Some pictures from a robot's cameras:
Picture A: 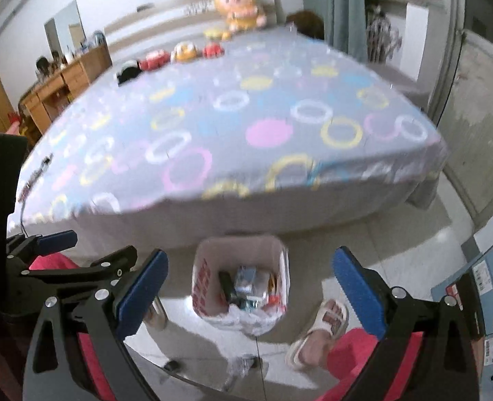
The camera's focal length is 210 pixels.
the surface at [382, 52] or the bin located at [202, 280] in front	The bin located at [202, 280].
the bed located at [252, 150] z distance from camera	367mm.
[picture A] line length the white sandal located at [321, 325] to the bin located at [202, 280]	353mm.
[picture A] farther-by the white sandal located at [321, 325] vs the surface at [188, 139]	72mm.
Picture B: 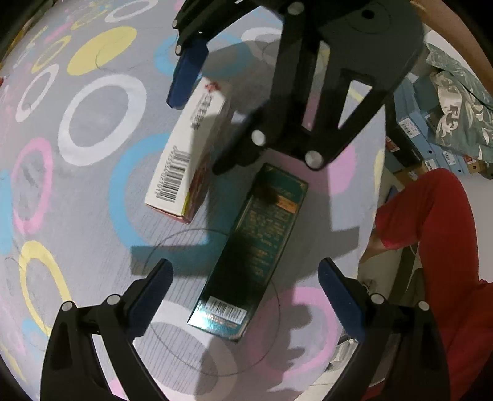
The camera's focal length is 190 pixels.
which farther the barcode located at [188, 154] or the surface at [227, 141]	The surface at [227, 141].
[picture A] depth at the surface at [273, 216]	418mm.
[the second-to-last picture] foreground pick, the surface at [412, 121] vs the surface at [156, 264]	The surface at [156, 264].
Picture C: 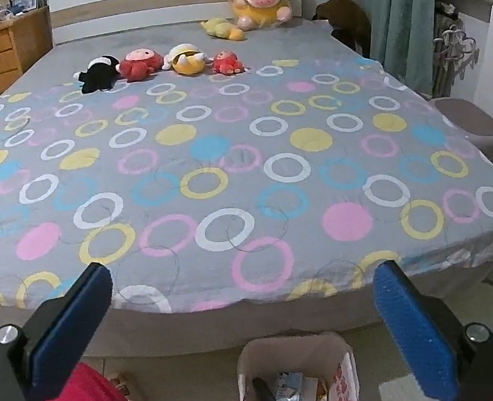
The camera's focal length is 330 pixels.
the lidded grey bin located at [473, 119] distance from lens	916mm.
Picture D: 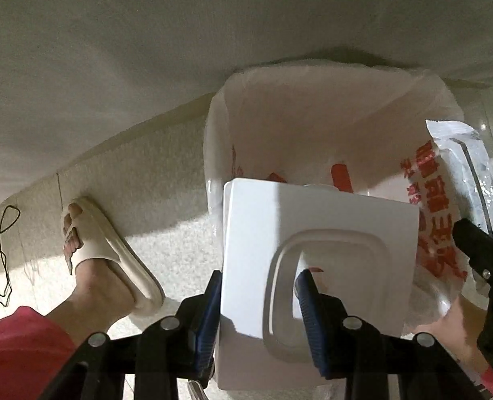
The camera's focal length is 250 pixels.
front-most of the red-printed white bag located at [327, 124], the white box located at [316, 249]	The white box.
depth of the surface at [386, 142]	266mm.
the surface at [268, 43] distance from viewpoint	129mm.
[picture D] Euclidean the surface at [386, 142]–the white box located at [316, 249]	239mm.
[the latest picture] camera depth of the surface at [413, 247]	101mm.
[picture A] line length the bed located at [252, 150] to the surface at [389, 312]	336mm.
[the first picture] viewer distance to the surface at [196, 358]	521mm.
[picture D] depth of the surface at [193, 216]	403mm.
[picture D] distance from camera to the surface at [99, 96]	122mm.
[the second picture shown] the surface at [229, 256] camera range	117mm.
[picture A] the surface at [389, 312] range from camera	64mm.
